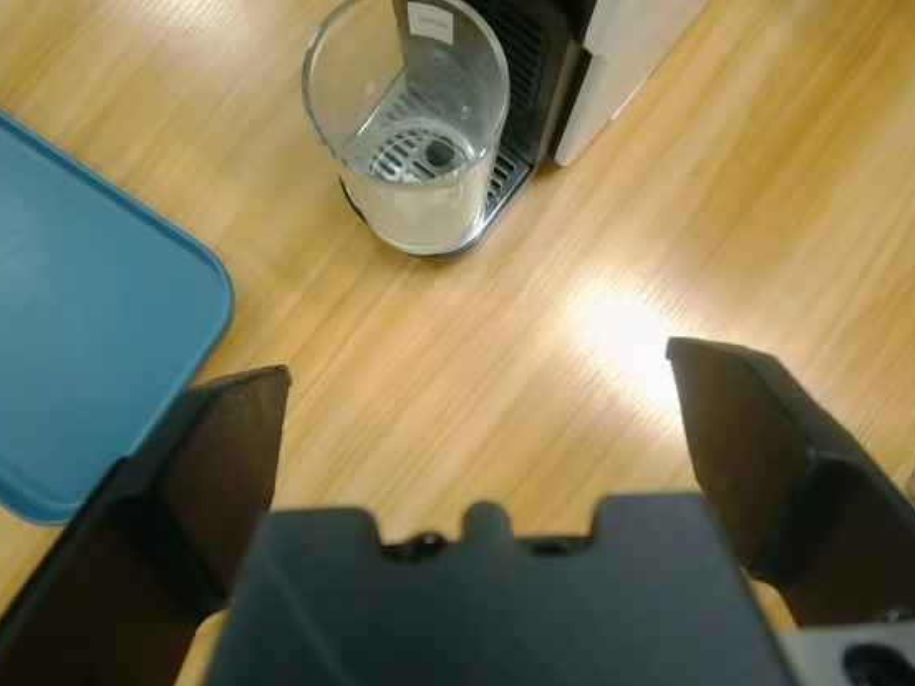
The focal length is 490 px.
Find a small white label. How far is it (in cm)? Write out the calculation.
Position in the image: (433, 27)
Opposite edges: (408, 15), (453, 28)
Span in the image = sqrt((453 - 408)**2 + (28 - 15)**2) = 47 px
Physical span ~ 1.7 cm
Depth = focal length * physical span / span in the image = 490 * 1.7 / 47 = 17.7 cm
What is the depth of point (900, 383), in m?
0.29
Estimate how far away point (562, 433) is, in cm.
27.9
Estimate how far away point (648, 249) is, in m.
0.28
